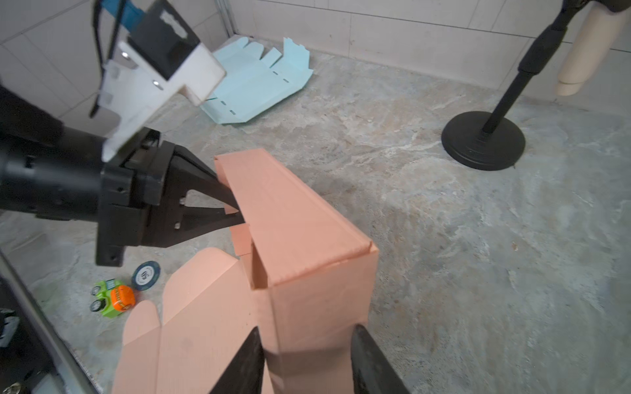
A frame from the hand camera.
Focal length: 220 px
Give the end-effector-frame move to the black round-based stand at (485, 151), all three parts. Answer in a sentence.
Travel 283 millimeters to the right, 13 millimeters up and 279 millimeters forward.
